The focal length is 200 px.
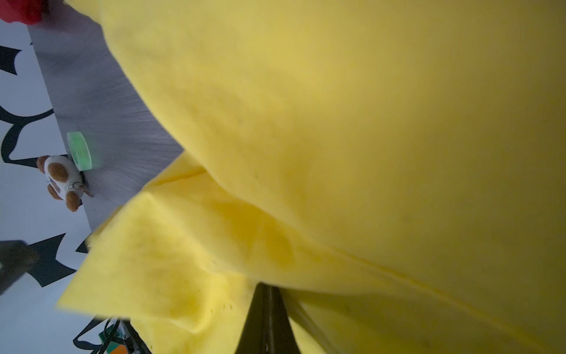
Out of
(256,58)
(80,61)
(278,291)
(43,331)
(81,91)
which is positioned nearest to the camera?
(256,58)

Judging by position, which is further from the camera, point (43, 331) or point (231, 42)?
point (43, 331)

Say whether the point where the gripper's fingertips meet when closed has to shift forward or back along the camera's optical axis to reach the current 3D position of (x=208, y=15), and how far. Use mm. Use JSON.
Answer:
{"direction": "back", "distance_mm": 32}

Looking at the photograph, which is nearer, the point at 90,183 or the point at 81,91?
the point at 81,91

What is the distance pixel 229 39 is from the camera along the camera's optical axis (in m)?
0.060

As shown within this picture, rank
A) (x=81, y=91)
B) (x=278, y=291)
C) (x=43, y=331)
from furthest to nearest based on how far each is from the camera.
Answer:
(x=43, y=331) > (x=81, y=91) > (x=278, y=291)

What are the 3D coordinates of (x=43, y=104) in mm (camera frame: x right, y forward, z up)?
(-462, 402, 142)

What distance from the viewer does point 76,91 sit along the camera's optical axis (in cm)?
23.3

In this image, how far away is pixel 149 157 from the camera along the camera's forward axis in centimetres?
14.4

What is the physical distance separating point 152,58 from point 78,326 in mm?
721

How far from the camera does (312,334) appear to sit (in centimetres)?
8.0

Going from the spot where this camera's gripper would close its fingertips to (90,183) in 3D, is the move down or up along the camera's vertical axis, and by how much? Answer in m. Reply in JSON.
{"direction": "up", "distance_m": 0.044}

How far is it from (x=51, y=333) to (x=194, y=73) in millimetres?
724

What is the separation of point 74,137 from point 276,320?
35.4cm

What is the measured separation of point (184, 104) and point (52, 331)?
71.2 centimetres

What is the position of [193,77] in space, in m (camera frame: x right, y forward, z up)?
(-0.027, 0.069, 0.033)

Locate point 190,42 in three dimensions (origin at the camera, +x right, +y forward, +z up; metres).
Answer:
(-0.027, 0.068, 0.044)

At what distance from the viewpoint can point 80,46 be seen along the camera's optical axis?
7.24 inches

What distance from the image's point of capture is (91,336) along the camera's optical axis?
0.522 m

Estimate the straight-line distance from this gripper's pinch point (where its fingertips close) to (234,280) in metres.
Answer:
0.018

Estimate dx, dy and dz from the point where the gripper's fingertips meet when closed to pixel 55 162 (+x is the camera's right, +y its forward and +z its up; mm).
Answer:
(-326, 207, 74)

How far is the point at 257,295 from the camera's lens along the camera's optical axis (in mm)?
81

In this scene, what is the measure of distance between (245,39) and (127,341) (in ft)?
1.665

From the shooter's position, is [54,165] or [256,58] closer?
[256,58]

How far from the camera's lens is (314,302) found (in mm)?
79

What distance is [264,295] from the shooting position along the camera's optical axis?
0.262ft
